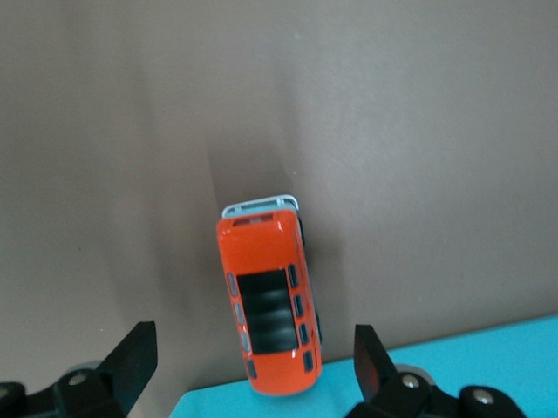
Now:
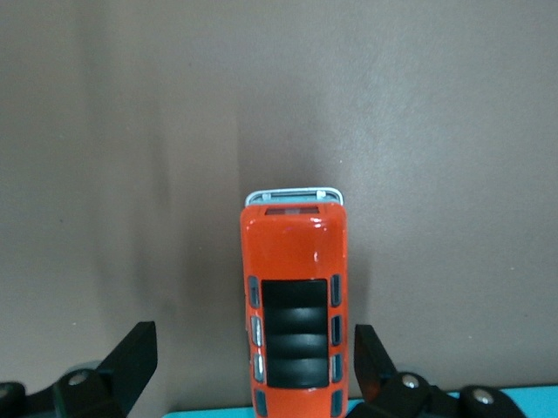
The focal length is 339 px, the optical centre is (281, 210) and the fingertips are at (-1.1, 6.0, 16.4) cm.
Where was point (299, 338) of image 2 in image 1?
[272, 315]
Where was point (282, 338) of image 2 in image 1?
[259, 316]
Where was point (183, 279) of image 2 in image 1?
[183, 282]
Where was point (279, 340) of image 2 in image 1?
[257, 318]
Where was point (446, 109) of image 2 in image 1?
[372, 119]
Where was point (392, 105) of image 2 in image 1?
[328, 123]
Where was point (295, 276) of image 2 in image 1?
[261, 269]
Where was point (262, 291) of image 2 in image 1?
[238, 283]
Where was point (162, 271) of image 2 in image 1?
[166, 278]
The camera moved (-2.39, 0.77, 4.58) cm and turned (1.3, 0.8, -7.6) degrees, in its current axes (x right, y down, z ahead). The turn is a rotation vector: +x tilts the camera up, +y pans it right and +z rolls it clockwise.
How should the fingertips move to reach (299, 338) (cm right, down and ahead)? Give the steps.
Same point in image 1: (272, 315)
Lens distortion: small
With the camera's turn undone = (272, 315) rotated by (-1.3, -0.8, 7.6) degrees = (253, 321)
Disparity in x = 253 - 299 = -46 px
Pixels from centre = 253 - 281 = -28 px
Depth = (focal length * move right - pixels from centre * move ahead) / disparity = (339 * (-2.39) - (-28) * 4.58) / (-46) = (-810.21 - (-128.24)) / (-46) = -681.97 / (-46) = 14.8 cm
Right of the camera = (x - centre x) * depth / focal length = (299 - 281) * 14.8 / 339 = 0.8 cm
Down from the camera = (y - centre y) * depth / focal length = (338 - 210) * 14.8 / 339 = 5.6 cm
Offset = (right, down, depth) - fingertips = (0.8, 5.6, 14.8) - (-1.1, 6.0, 16.4) = (1.9, -0.4, -1.6) cm
Between the fingers? yes
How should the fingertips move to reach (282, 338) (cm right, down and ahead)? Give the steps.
Same point in image 1: (259, 316)
Lens distortion: small
With the camera's turn undone = (259, 316) rotated by (-1.3, -0.8, 7.6) degrees = (240, 320)
Disparity in x = 240 - 282 = -42 px
Pixels from centre = 240 - 281 = -41 px
Depth = (focal length * move right - pixels from centre * move ahead) / disparity = (339 * (-2.39) - (-41) * 4.58) / (-42) = (-810.21 - (-187.78)) / (-42) = -622.43 / (-42) = 14.8 cm
Right of the camera = (x - centre x) * depth / focal length = (282 - 281) * 14.8 / 339 = 0.0 cm
Down from the camera = (y - centre y) * depth / focal length = (338 - 210) * 14.8 / 339 = 5.6 cm
Offset = (right, down, depth) - fingertips = (0.0, 5.6, 14.8) - (-1.1, 6.0, 16.4) = (1.1, -0.4, -1.6) cm
Between the fingers? yes
